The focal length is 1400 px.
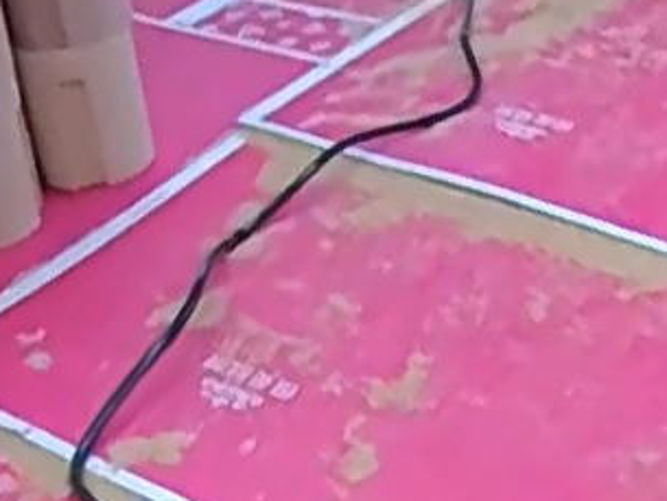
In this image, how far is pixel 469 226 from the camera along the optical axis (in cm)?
85.4

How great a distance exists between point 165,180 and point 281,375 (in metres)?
0.25

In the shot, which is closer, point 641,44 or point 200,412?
point 200,412

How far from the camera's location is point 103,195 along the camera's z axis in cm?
92.3

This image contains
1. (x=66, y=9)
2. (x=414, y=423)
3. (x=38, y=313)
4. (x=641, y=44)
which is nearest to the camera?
(x=414, y=423)

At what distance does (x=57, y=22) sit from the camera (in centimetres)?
90.4

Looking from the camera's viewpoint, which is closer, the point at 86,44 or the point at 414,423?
the point at 414,423

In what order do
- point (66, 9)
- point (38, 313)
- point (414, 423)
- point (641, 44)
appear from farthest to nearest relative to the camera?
point (641, 44) > point (66, 9) > point (38, 313) > point (414, 423)

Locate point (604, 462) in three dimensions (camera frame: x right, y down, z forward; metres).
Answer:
(0.126, 0.098, 0.659)

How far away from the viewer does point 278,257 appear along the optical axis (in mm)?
841

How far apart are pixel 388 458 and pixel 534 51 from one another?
0.46 metres

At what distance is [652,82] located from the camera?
3.234 ft

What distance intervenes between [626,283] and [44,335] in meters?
0.33

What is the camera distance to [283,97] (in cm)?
100.3

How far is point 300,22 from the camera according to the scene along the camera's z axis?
1.17 metres

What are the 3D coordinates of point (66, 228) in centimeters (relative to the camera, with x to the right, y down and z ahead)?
(-17.2, -1.4, 90.0)

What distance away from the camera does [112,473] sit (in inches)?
26.61

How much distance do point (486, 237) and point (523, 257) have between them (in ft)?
0.12

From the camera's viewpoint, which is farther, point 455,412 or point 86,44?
point 86,44

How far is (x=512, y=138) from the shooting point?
927mm

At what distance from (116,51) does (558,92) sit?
30.9 centimetres

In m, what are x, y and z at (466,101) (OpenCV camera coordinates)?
(0.093, -0.104, 0.979)

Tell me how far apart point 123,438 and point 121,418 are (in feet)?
0.04
